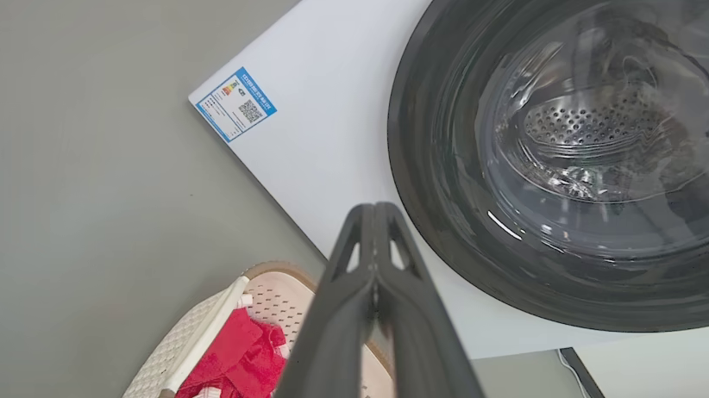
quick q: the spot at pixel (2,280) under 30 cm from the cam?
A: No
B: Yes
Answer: A
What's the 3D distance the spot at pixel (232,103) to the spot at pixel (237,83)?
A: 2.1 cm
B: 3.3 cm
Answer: B
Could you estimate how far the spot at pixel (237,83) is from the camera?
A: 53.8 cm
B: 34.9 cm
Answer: A
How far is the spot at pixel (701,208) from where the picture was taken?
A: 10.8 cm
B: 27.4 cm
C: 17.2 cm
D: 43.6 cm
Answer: D
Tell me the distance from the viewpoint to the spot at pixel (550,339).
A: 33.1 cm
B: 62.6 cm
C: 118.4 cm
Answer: B
